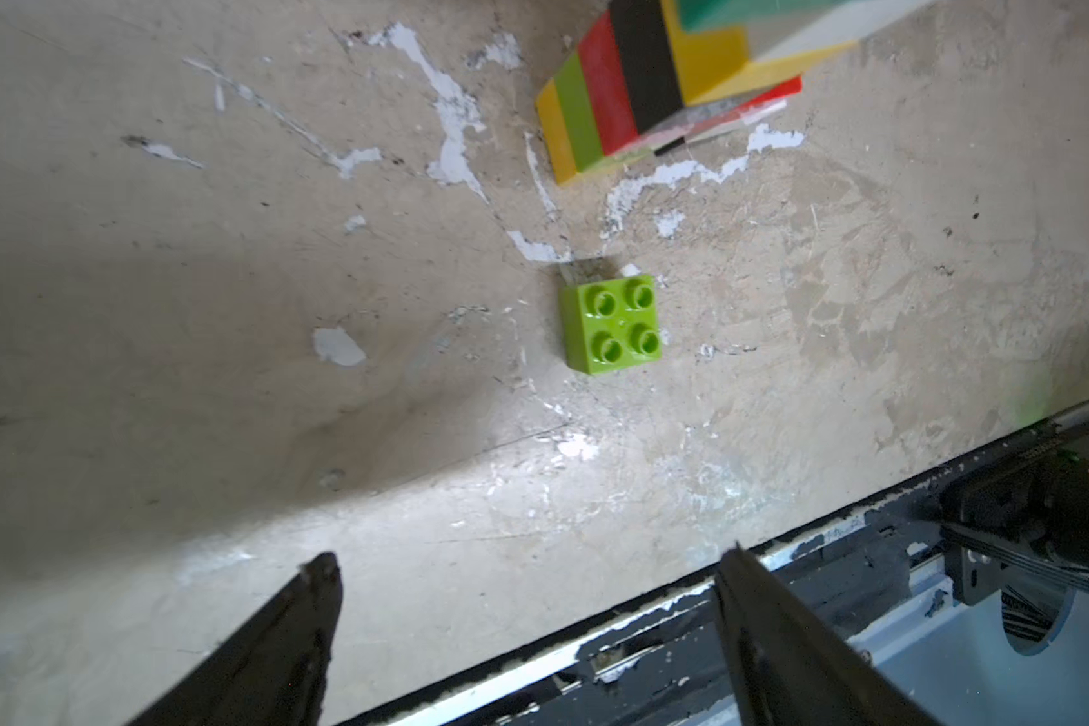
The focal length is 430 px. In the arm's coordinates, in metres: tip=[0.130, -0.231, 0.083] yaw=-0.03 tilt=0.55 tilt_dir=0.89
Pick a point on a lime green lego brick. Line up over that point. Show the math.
Lime green lego brick: pixel (570, 82)
Spot straight below the gripper: (469, 464)
Gap right in the image ≈ 0.026 m
Gap up in the image ≈ 0.123 m
Image right, in the arm's axes = (cos(yaw), sin(yaw)) = (cos(-0.03), sin(-0.03)) = (1.000, -0.030)
Image up, in the arm's axes = (-sin(yaw), cos(yaw)) = (0.030, 1.000)
Move = gap right × image right + gap up × image up = 0.026 × (1.000, -0.030) + 0.123 × (0.030, 1.000) = (0.030, 0.122) m
New position = tip + move = (0.130, -0.231) + (0.030, 0.122) = (0.160, -0.109) m
Distance to move = √(0.030² + 0.122²) = 0.126 m
Lined up already (within 0.02 m)? 0.126 ≥ 0.02, so no
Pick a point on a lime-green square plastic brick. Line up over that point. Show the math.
Lime-green square plastic brick: pixel (605, 311)
Spot straight below the gripper: (469, 464)
Gap right in the image ≈ 0.045 m
Gap up in the image ≈ 0.055 m
Image right, in the arm's axes = (cos(yaw), sin(yaw)) = (cos(-0.03), sin(-0.03)) = (1.000, -0.030)
Image up, in the arm's axes = (-sin(yaw), cos(yaw)) = (0.030, 1.000)
Move = gap right × image right + gap up × image up = 0.045 × (1.000, -0.030) + 0.055 × (0.030, 1.000) = (0.047, 0.054) m
New position = tip + move = (0.130, -0.231) + (0.047, 0.054) = (0.177, -0.177) m
Distance to move = √(0.047² + 0.054²) = 0.072 m
Lined up already (within 0.02 m)? 0.072 ≥ 0.02, so no
